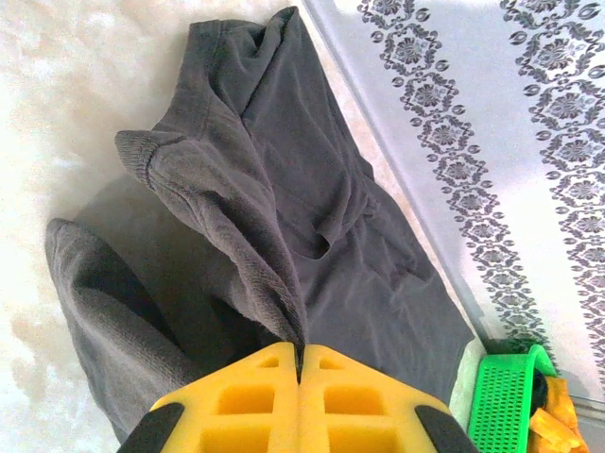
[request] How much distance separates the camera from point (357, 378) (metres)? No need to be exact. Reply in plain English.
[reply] The depth of point (357, 378) is 0.07 m.
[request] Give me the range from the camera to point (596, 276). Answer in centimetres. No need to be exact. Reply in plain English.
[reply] From the lens, point (596, 276) is about 53 cm away.
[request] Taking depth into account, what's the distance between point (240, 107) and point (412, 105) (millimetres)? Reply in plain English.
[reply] A straight line from point (240, 107) to point (412, 105) would be 258 mm long.
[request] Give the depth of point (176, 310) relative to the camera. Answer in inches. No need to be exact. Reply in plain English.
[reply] The z-distance from the camera to point (176, 310) is 11 in.
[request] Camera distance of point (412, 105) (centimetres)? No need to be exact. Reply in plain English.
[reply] Point (412, 105) lies at roughly 47 cm from the camera.
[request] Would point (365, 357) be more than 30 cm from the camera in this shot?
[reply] Yes.
